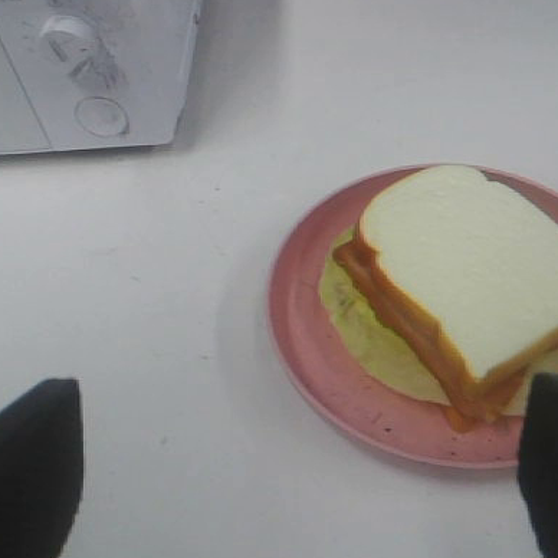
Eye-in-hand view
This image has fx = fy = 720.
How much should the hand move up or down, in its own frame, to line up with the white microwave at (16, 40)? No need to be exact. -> 3 cm up.
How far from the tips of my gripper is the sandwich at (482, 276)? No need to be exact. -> 28 cm.
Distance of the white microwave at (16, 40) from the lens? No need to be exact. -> 47 cm.
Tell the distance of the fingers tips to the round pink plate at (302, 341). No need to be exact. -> 31 cm.
